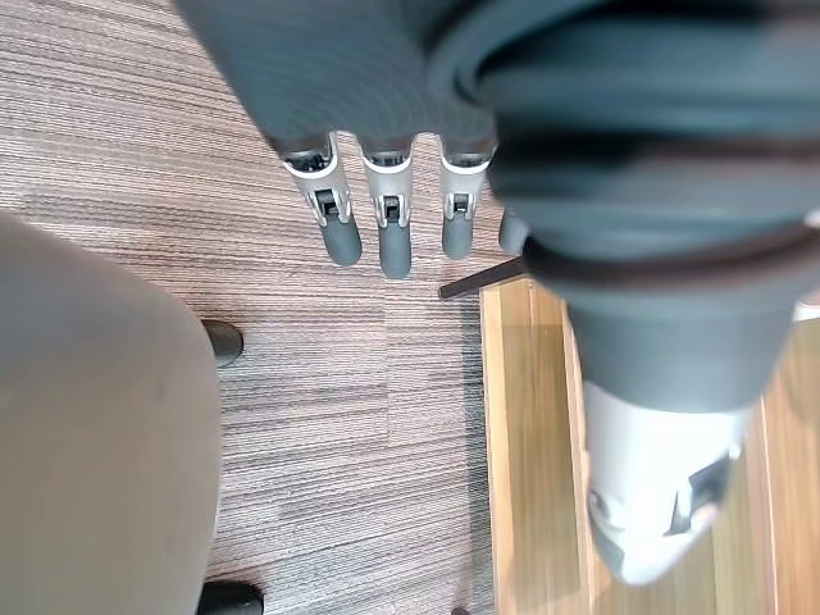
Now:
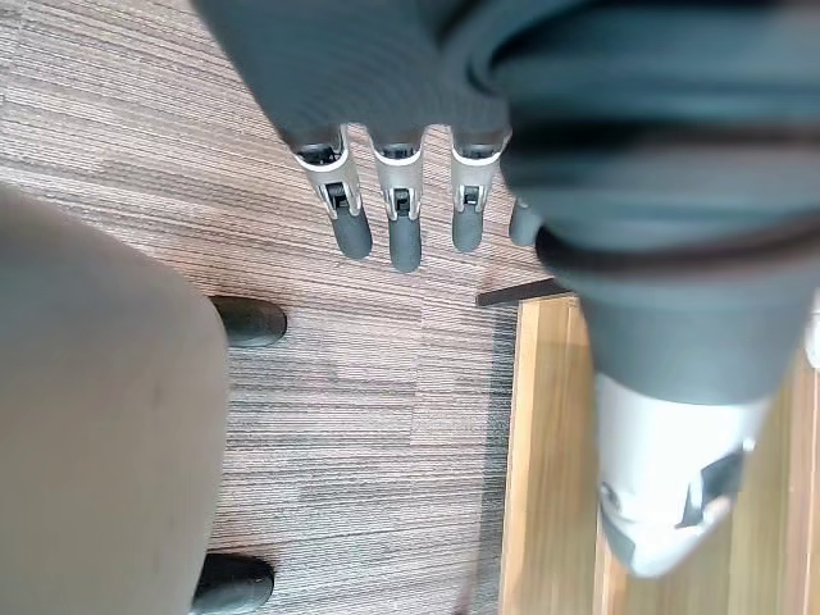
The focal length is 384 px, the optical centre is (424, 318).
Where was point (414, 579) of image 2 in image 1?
[409, 580]
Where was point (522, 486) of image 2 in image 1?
[503, 472]
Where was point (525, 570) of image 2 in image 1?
[516, 555]
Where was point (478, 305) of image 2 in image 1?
[441, 298]
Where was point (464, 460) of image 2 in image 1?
[446, 455]
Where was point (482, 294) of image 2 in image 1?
[443, 286]
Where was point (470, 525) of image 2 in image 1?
[460, 518]
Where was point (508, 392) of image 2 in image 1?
[481, 381]
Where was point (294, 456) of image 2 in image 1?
[268, 475]
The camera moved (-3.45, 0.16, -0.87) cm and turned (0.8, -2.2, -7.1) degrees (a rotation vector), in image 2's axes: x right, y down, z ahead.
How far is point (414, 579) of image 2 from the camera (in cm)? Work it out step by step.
In image 1: (409, 580)
Lens distortion: small
Corrected for the turn = (409, 580) rotated by (-0.8, 2.2, 7.1) degrees = (391, 584)
Parallax in x = 391 − 414 = -23 px
Pixels from centre = 391 − 424 = -33 px
Depth = (focal length × move right − pixels from centre × move ahead) ÷ parallax = (384 × (-3.45) − (-33) × (-0.87)) ÷ (-23) = (-1324.8 − 28.71) ÷ (-23) = -1353.51 ÷ (-23) = 58.8 cm
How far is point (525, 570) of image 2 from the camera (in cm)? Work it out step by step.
In image 1: (516, 555)
Lens distortion: small
Corrected for the turn = (516, 555) rotated by (-0.8, 2.2, 7.1) degrees = (502, 575)
Parallax in x = 502 − 525 = -23 px
Pixels from centre = 502 − 424 = 78 px
Depth = (focal length × move right − pixels from centre × move ahead) ÷ parallax = (384 × (-3.45) − 78 × (-0.87)) ÷ (-23) = (-1324.8 − (-67.86)) ÷ (-23) = -1256.94 ÷ (-23) = 54.6 cm
